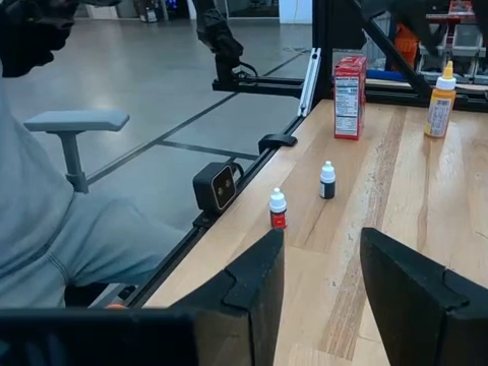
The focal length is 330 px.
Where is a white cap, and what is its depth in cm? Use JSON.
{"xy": [278, 198], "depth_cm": 35.5}
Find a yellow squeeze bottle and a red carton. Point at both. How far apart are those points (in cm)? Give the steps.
Yellow squeeze bottle: pixel (442, 100), depth ≈ 51.7 cm
Red carton: pixel (352, 65), depth ≈ 50.1 cm
Offset across the image ≈ 15.5 cm
Depth offset = 51.7 - 50.1 = 1.6 cm
Straight-line distance = √(offset across the image² + depth offset²) = √(15.5² + 1.6²) = 15.6 cm
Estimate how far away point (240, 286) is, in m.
0.07
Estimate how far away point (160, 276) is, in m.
0.32
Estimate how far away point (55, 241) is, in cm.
68.3
